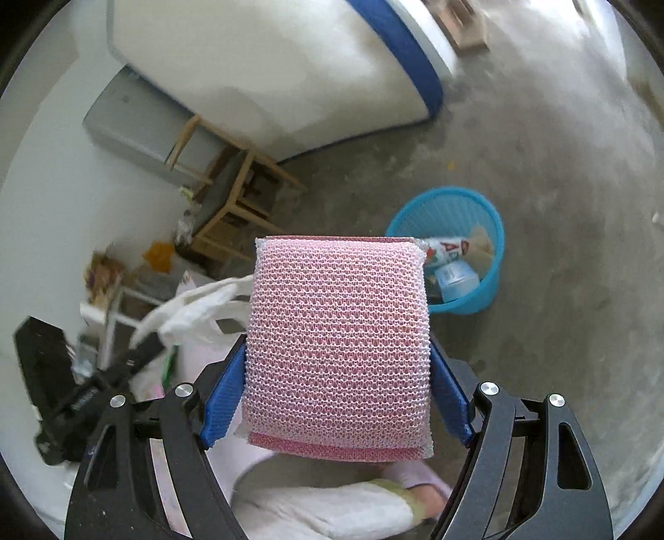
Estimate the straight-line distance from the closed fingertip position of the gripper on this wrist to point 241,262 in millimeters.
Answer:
1517

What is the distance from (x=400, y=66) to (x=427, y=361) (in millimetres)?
957

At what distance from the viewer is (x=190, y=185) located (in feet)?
5.90

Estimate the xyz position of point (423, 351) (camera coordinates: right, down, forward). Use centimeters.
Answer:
(3.5, 3.3, 9.8)

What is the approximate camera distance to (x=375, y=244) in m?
0.12

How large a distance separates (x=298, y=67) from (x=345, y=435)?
3.855ft

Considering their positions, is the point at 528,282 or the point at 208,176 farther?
the point at 208,176

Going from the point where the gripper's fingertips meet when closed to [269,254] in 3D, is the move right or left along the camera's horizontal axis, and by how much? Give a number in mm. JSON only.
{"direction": "left", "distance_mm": 35}

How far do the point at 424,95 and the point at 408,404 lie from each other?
3.360 ft

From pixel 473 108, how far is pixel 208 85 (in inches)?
54.80

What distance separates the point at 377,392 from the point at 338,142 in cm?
136.4

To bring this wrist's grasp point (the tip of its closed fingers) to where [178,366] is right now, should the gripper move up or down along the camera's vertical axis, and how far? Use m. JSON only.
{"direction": "down", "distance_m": 0.151}

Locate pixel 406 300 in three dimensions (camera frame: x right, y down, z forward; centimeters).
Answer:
(2.9, 1.2, 10.6)

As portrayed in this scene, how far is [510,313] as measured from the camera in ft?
1.55

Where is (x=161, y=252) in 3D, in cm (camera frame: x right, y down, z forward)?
(-144.1, -16.1, 169.9)

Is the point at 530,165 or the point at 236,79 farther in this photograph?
the point at 236,79

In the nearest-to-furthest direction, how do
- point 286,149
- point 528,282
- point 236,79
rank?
point 528,282 < point 236,79 < point 286,149

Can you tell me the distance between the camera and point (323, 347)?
4.01 inches

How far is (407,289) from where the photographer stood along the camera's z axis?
4.25 inches

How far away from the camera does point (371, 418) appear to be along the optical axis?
0.09m

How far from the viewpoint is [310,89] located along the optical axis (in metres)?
0.92

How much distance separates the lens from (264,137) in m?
1.43

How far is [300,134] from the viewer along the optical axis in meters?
1.28

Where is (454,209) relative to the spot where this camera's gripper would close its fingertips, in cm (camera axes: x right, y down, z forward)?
(23.7, -16.6, 34.4)

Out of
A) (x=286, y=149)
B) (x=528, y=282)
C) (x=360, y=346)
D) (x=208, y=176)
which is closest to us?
(x=360, y=346)

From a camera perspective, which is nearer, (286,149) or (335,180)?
(335,180)

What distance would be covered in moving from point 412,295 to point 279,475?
96.5cm
